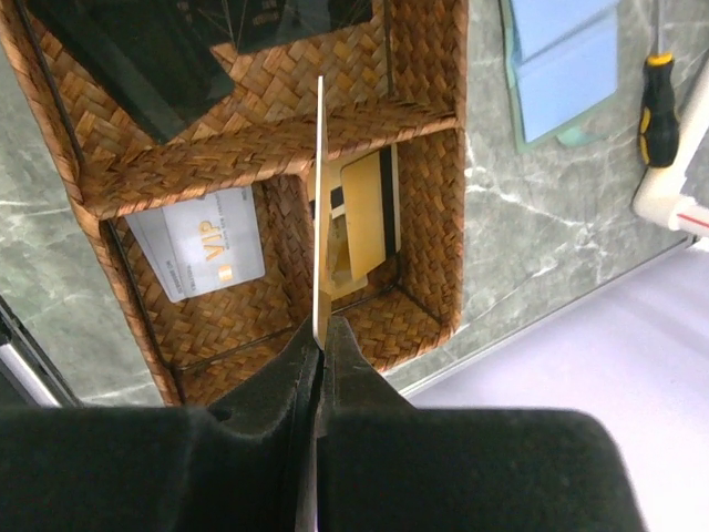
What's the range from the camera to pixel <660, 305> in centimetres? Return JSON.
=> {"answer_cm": 57.1}
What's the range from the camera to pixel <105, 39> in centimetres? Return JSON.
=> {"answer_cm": 22.7}
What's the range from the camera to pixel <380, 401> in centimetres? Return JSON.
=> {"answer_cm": 8.0}
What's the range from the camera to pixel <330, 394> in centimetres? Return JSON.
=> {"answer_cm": 8.3}
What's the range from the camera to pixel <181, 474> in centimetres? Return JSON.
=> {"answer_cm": 3.1}
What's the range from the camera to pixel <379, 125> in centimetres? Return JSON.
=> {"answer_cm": 25.6}
